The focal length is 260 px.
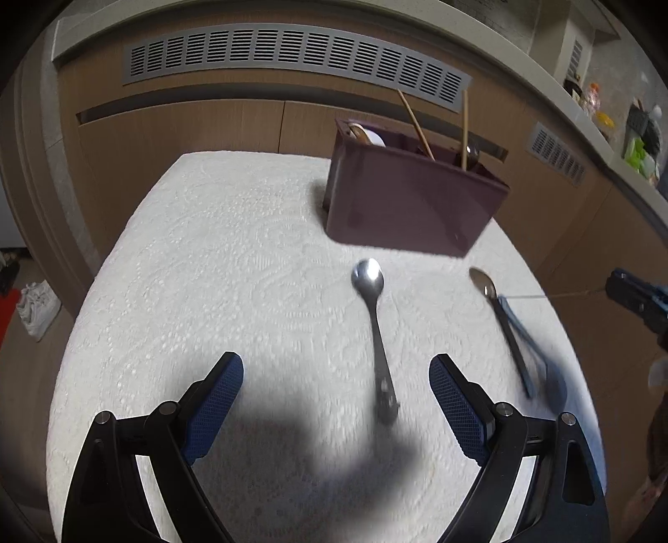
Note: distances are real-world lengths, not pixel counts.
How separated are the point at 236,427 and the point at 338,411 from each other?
6.3 centimetres

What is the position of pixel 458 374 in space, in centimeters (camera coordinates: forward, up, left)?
(9.2, -3.8, -5.1)

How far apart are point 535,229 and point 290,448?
0.771 m

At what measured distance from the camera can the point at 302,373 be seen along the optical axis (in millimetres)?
158

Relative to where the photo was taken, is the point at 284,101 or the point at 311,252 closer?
the point at 311,252

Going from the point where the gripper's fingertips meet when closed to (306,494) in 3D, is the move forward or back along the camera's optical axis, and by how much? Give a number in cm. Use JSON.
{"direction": "back", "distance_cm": 2.4}

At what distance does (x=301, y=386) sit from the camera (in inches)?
5.96

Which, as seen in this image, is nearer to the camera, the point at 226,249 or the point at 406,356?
the point at 406,356

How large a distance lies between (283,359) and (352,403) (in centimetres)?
5.4

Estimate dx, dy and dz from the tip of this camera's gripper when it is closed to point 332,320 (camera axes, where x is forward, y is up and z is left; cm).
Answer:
(6.0, 0.6, 0.2)

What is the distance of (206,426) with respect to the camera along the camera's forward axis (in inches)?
2.78

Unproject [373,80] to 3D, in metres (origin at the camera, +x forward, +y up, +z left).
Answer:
(0.302, 0.310, -0.059)

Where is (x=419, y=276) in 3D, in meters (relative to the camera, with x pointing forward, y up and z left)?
(0.246, 0.006, -0.084)

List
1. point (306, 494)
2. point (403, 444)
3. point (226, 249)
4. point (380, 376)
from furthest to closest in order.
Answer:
point (226, 249) → point (380, 376) → point (403, 444) → point (306, 494)

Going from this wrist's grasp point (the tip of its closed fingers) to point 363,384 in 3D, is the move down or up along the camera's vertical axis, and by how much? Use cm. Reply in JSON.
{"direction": "down", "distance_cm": 3.4}

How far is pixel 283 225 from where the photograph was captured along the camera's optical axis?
0.828ft

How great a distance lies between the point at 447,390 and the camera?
0.302ft

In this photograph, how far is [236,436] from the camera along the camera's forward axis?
121mm

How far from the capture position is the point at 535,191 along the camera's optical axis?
1.506ft

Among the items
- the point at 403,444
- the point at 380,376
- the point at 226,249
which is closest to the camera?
the point at 403,444

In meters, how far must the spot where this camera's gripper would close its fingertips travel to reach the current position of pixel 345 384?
0.043

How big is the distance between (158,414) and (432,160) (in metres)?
0.237

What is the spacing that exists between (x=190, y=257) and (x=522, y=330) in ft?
1.112

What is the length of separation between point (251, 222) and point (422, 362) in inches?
8.05

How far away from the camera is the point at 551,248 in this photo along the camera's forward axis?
61.4 centimetres

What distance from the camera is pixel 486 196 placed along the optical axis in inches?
8.53

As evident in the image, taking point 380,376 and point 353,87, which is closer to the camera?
point 380,376
